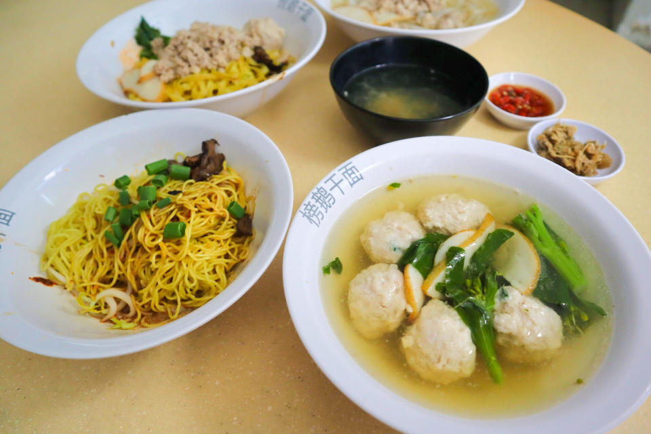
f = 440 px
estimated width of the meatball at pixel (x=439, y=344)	0.039 m
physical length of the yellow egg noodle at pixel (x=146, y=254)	0.125 m
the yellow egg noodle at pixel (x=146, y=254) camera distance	0.260 m
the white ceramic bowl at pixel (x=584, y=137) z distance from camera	0.335 m
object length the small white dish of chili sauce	0.065 m
